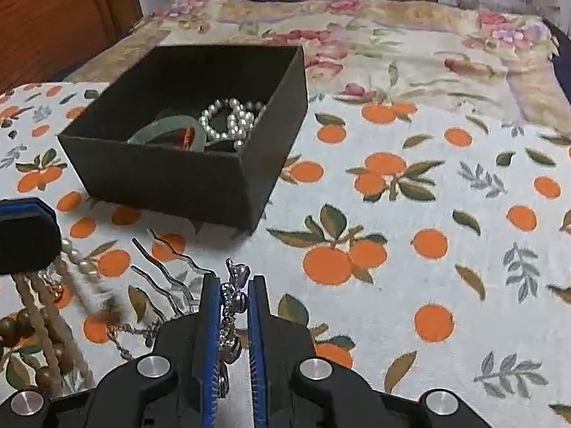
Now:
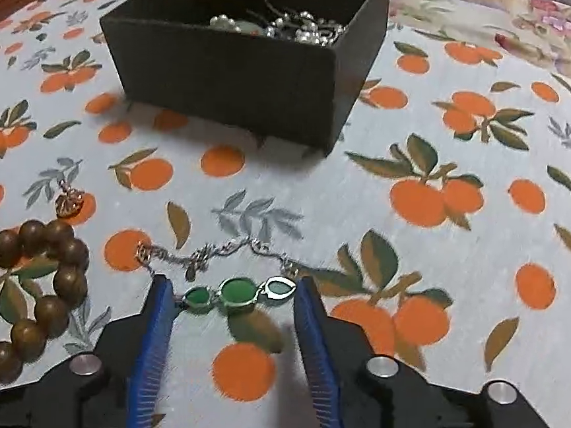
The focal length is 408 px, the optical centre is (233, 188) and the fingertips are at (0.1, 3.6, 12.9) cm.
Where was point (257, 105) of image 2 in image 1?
[192, 199]
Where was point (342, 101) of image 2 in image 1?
[261, 185]
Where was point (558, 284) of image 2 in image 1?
[457, 317]
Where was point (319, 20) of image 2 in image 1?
[246, 104]
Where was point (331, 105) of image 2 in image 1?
[245, 197]
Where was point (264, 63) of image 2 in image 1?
[189, 169]
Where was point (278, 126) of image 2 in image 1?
[210, 214]
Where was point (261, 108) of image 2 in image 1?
[194, 201]
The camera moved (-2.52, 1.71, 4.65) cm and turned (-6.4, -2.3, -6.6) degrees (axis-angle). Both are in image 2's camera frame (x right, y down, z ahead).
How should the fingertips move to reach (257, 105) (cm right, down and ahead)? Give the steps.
Match in image 1: (192, 199)
Lens distortion: small
Without the rotation = (192, 199) rotated by (6.4, 2.3, 6.6) degrees = (210, 150)
Shift in x = 210 - 257 = -47 px
Pixels from centre = 210 - 233 = -23 px
Depth = (focal length * move right - pixels from centre * move ahead) / shift = (408 * (-2.52) - (-23) * 4.65) / (-47) = (-1028.16 - (-106.95)) / (-47) = -921.21 / (-47) = 19.6 cm
Right of the camera = (x - centre x) * depth / focal length = (257 - 233) * 19.6 / 408 = 1.2 cm
Down from the camera = (y - centre y) * depth / focal length = (105 - 188) * 19.6 / 408 = -4.0 cm
From the fingertips = (right, down, depth) - fingertips = (1.2, -4.0, 19.6) - (0.1, 3.6, 12.9) = (1.1, -7.6, 6.7) cm
Between the fingers? no
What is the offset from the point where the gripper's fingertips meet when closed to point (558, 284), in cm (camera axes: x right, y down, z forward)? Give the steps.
Match in image 1: (457, 317)
Lens distortion: too large to triangulate
Estimated depth ~ 12.5 cm
Right of the camera ~ 13.4 cm
Down from the camera ~ 4.0 cm
From the fingertips = (right, down, depth) - fingertips = (13.4, 4.0, 12.5) - (0.1, 3.6, 12.9) = (13.3, 0.4, -0.4) cm
Between the fingers? no
